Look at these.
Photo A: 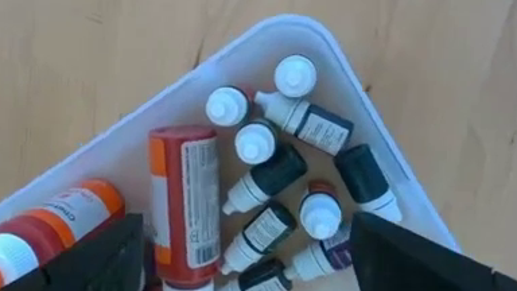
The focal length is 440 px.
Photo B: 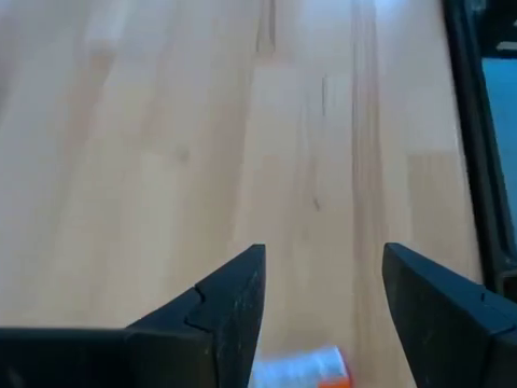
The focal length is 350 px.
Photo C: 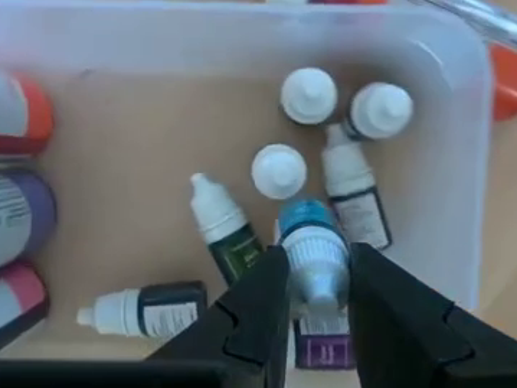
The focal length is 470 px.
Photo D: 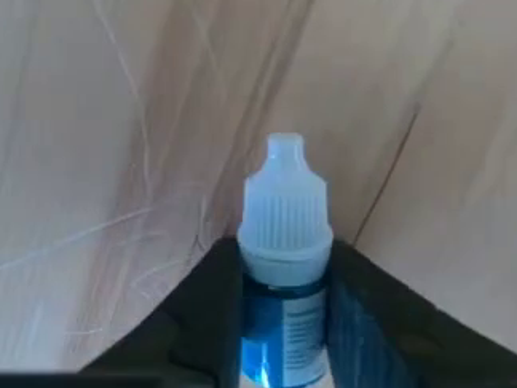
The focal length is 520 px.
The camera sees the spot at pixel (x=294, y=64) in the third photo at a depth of 18cm.
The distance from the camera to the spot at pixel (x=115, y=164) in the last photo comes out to 10cm.
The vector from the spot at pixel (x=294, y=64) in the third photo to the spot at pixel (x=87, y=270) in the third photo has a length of 12cm.
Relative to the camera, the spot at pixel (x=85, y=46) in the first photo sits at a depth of 23cm.
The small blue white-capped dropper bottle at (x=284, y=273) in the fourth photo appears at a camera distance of 9cm.
